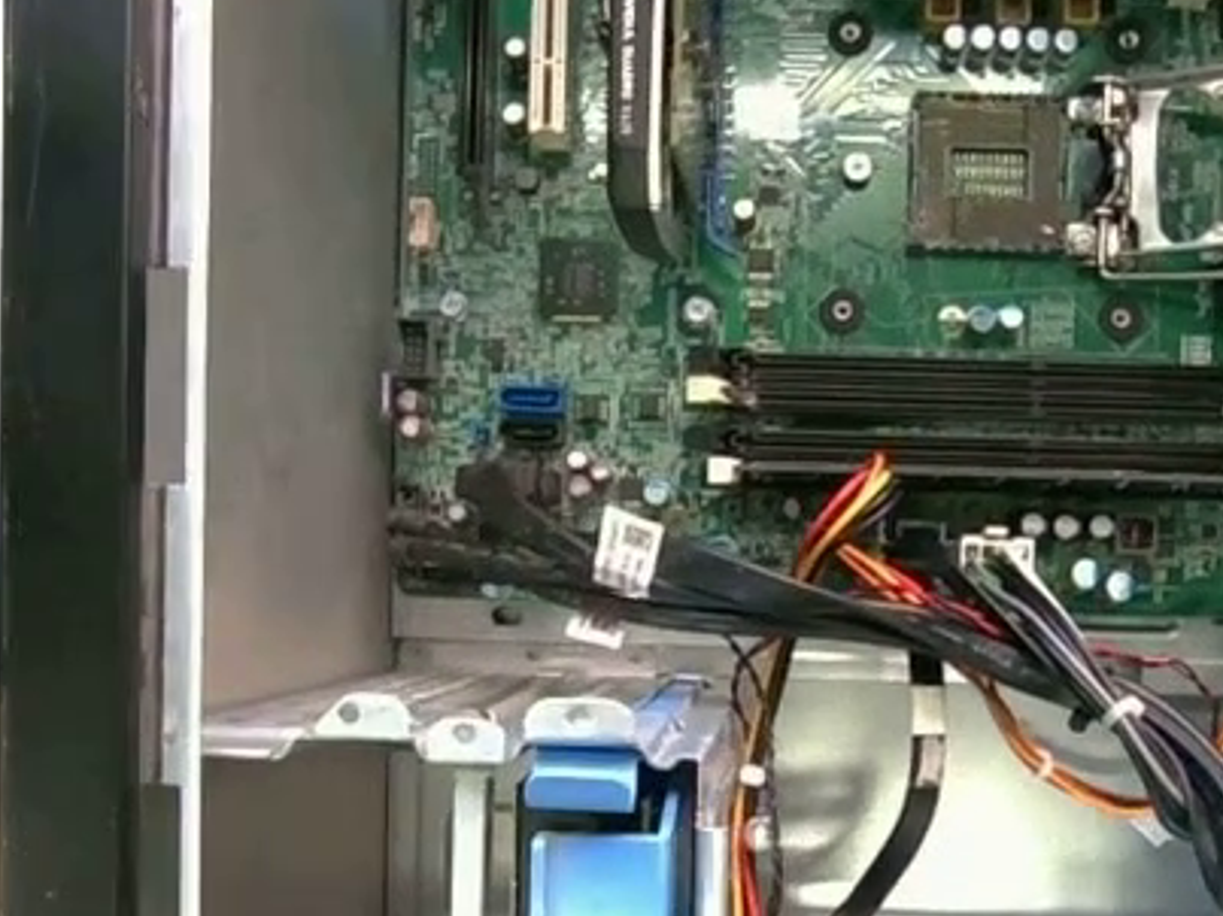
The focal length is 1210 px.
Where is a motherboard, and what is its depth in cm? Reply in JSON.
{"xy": [769, 162], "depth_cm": 32.3}
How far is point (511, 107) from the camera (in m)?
0.315
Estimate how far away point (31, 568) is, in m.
0.170
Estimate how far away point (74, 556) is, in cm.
17.0
